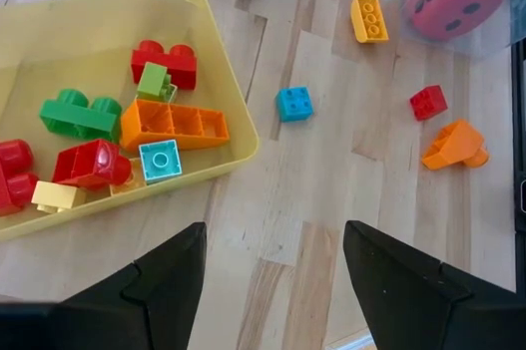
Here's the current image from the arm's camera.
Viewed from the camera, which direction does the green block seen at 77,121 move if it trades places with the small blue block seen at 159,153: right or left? right
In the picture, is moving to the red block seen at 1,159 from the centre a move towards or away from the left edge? towards
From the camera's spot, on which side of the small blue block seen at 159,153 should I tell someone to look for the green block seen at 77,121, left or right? left
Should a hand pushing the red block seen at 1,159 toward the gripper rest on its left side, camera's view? yes
